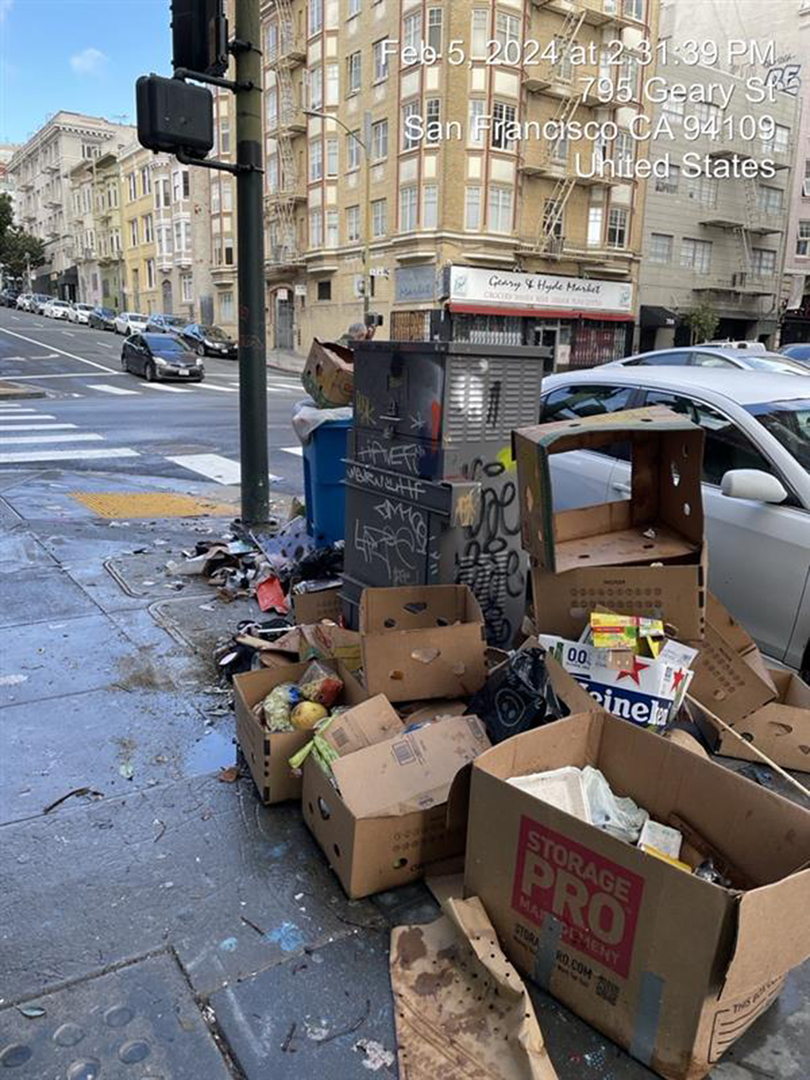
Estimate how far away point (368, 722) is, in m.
2.910
